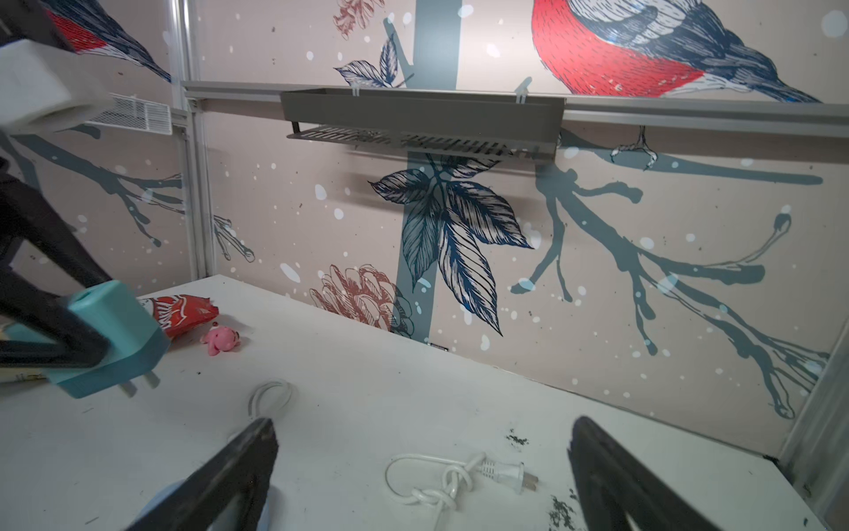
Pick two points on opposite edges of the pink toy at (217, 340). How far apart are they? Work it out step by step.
Actual size ~ 4.8 cm
Edges: (207, 347), (234, 331)
Size in the image = sqrt((234 - 207)**2 + (347 - 331)**2) = 31 px
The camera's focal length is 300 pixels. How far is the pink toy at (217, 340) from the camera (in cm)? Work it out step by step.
Distance = focal length * actual size / size in the image = 300 * 4.8 / 31 = 46.5 cm
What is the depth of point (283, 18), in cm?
60.1
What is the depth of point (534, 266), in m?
0.52
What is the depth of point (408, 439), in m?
0.38
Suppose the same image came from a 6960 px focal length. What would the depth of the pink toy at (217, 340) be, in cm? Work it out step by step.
Distance = focal length * actual size / size in the image = 6960 * 4.8 / 31 = 1077.7 cm
